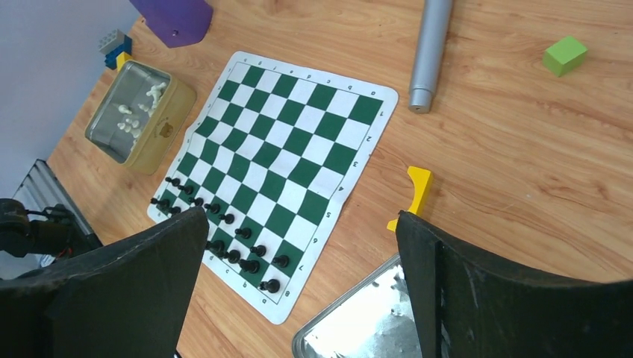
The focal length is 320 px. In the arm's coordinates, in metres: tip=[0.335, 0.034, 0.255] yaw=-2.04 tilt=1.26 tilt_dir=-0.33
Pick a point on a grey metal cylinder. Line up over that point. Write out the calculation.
Grey metal cylinder: at (436, 16)
Going straight down, the gripper lands at: (396, 261)
Error right in the picture ≈ 0.080 m
Error up in the picture ≈ 0.282 m
Picture right, in the arm's axes = (cos(yaw), sin(yaw)) = (cos(-2.04), sin(-2.04)) = (-0.452, -0.892)
Picture up, in the arm's axes = (-sin(yaw), cos(yaw)) = (0.892, -0.452)
Move = error right × picture right + error up × picture up = 0.080 × (-0.452, -0.892) + 0.282 × (0.892, -0.452) = (0.215, -0.199) m
New position = tip + move = (0.335, 0.034) + (0.215, -0.199) = (0.550, -0.165) m
Distance to move = √(0.215² + (-0.199)²) = 0.293 m
Lined up already (within 0.02 m)? 0.293 ≥ 0.02, so no
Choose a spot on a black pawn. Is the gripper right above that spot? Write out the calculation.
Black pawn: at (282, 260)
Going straight down, the gripper lands at: (396, 261)
Error right in the picture ≈ -0.141 m
Error up in the picture ≈ 0.006 m
Picture right, in the arm's axes = (cos(yaw), sin(yaw)) = (cos(-2.04), sin(-2.04)) = (-0.452, -0.892)
Picture up, in the arm's axes = (-sin(yaw), cos(yaw)) = (0.892, -0.452)
Move = error right × picture right + error up × picture up = -0.141 × (-0.452, -0.892) + 0.006 × (0.892, -0.452) = (0.069, 0.123) m
New position = tip + move = (0.335, 0.034) + (0.069, 0.123) = (0.404, 0.157) m
Distance to move = √(0.069² + 0.123²) = 0.141 m
Lined up (within 0.02 m)? 0.141 ≥ 0.02, so no
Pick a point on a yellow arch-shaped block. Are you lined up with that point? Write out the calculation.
Yellow arch-shaped block: at (420, 175)
Going straight down, the gripper lands at: (396, 261)
Error right in the picture ≈ 0.038 m
Error up in the picture ≈ 0.087 m
Picture right, in the arm's axes = (cos(yaw), sin(yaw)) = (cos(-2.04), sin(-2.04)) = (-0.452, -0.892)
Picture up, in the arm's axes = (-sin(yaw), cos(yaw)) = (0.892, -0.452)
Move = error right × picture right + error up × picture up = 0.038 × (-0.452, -0.892) + 0.087 × (0.892, -0.452) = (0.060, -0.073) m
New position = tip + move = (0.335, 0.034) + (0.060, -0.073) = (0.395, -0.039) m
Distance to move = √(0.060² + (-0.073)²) = 0.094 m
Lined up (within 0.02 m)? 0.094 ≥ 0.02, so no
